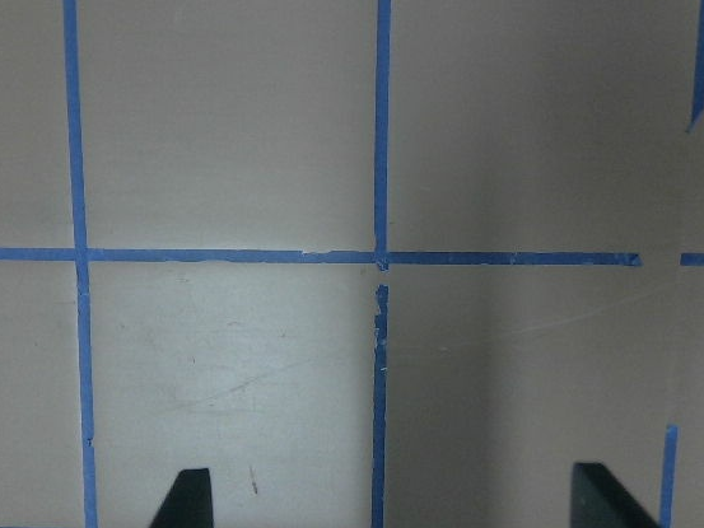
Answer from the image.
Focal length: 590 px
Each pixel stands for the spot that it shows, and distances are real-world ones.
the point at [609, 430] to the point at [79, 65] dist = 20 in.
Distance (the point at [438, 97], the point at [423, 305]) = 6 in.
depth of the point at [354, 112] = 18 in.
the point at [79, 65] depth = 18 in.
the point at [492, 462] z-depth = 19 in.
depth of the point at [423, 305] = 19 in.
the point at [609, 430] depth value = 19 in.
